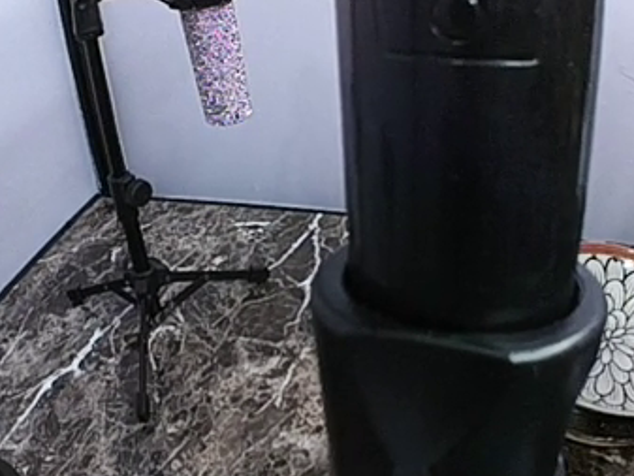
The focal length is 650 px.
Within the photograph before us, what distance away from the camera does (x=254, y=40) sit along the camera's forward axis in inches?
28.34

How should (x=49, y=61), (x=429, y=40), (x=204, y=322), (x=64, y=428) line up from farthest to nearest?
(x=49, y=61), (x=204, y=322), (x=64, y=428), (x=429, y=40)

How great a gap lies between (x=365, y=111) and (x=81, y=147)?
79.5 centimetres

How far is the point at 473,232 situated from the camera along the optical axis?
0.071m

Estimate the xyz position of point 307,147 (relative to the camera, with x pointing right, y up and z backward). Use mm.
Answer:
(-12, 109, -777)

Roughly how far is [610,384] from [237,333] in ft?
1.036

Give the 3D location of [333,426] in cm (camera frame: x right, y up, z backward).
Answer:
(0.2, -2.7, -9.1)

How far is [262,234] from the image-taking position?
694mm

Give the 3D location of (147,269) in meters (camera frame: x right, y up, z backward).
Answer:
(-0.144, -0.025, -0.536)

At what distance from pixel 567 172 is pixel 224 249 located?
2.040ft

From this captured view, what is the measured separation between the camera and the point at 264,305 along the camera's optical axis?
23.35 inches

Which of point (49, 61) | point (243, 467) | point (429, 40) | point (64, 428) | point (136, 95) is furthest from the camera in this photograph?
point (136, 95)

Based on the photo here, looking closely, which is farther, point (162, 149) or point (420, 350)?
point (162, 149)

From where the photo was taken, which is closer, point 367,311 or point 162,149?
point 367,311

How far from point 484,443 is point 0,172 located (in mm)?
698

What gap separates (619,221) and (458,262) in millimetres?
711

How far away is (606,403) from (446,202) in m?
0.423

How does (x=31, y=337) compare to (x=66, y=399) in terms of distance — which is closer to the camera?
(x=66, y=399)

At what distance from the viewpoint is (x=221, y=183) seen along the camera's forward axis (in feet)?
2.763

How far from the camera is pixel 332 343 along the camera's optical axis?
8.4 cm

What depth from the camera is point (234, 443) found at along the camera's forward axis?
1.510ft

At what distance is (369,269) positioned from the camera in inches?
3.17

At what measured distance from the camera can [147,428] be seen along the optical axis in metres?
0.477
